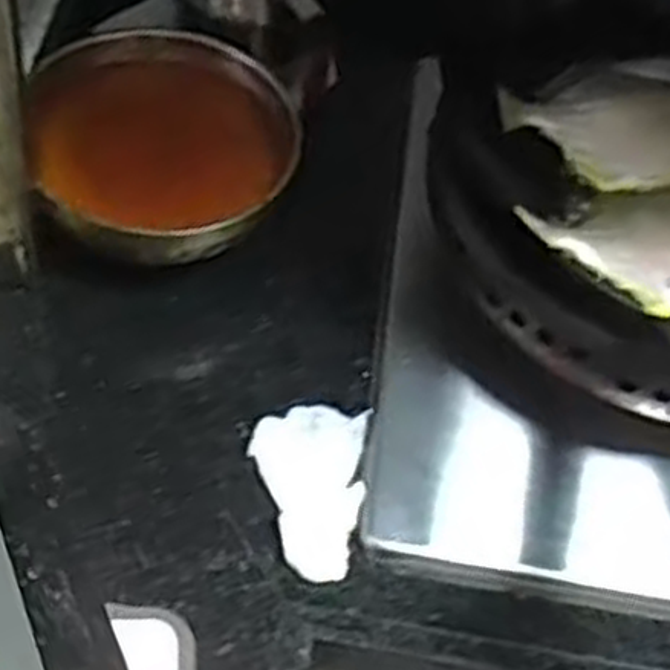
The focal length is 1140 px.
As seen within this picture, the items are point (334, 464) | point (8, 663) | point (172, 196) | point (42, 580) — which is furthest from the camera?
point (172, 196)

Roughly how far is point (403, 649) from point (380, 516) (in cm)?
7.3

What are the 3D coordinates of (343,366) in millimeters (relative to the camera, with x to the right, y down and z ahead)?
(5, 20, 696)

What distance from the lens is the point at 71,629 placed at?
1.450 ft

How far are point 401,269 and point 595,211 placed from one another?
123 mm

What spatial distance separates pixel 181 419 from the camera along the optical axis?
653 millimetres

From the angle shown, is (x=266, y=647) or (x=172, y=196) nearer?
(x=266, y=647)

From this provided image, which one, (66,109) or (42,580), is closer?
(42,580)

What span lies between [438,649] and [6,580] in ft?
0.822

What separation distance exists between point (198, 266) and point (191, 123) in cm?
8.9

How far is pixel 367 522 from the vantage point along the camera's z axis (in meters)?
0.623

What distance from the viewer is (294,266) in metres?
0.752

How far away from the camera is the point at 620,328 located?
57.2 centimetres

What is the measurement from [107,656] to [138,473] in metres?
0.190

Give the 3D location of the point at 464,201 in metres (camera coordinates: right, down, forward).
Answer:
(0.067, -0.070, 0.624)

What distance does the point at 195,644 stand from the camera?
0.548m

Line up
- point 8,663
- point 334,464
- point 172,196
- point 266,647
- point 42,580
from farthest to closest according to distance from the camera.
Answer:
point 172,196 → point 334,464 → point 266,647 → point 42,580 → point 8,663

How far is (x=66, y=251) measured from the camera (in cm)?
70.3

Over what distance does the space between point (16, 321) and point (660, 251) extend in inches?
14.66

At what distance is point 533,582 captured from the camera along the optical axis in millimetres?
625

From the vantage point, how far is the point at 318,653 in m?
0.579

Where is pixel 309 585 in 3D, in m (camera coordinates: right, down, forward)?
(-0.013, 0.133, 0.599)
